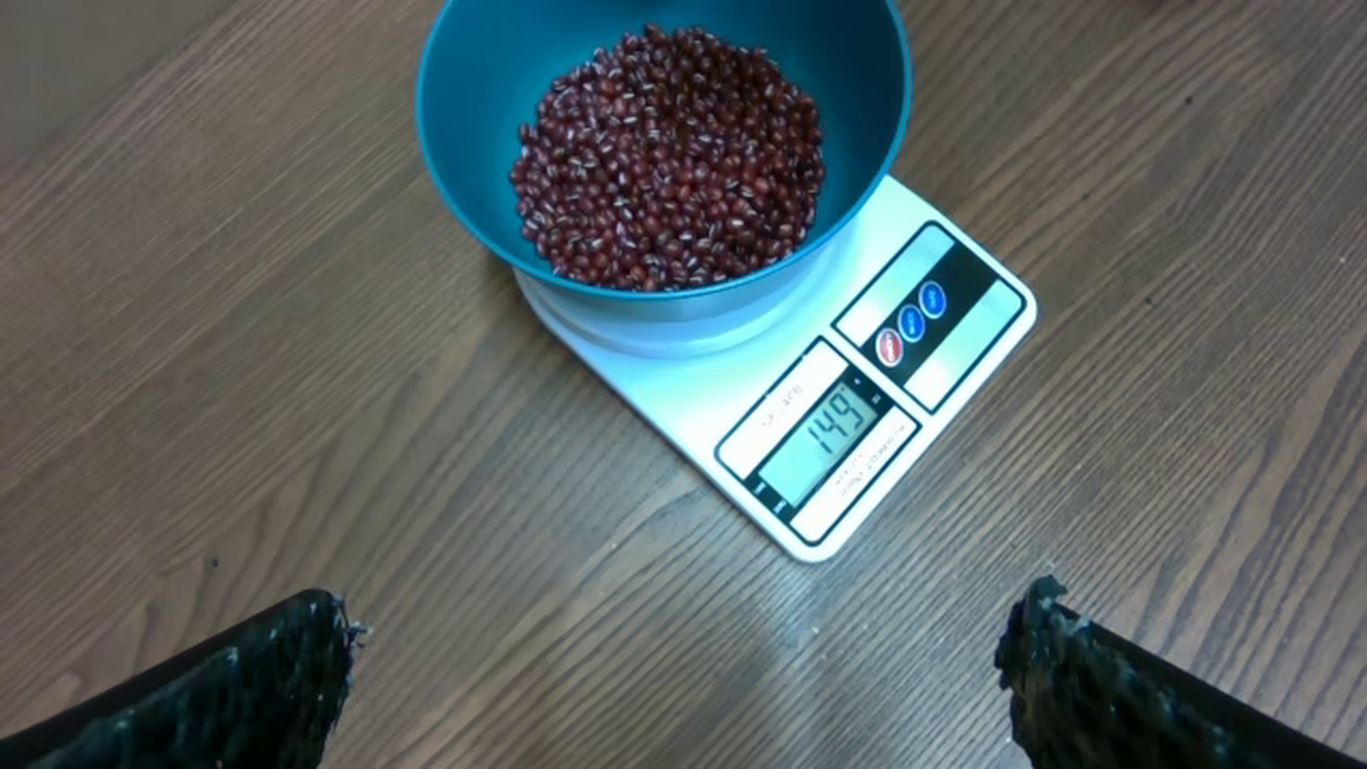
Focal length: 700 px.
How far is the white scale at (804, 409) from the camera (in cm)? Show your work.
Actual size ≈ 15.0 cm
Edges: (658, 430), (889, 178)
Apparent size = √((889 − 658)² + (430 − 178)²) = 342 px
Distance from the camera = focal length × actual size ÷ apparent size = 700 × 15.0 ÷ 342 = 30.7 cm
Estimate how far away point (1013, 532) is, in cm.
28.0
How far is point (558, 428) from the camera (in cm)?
30.4
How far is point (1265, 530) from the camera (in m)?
0.274
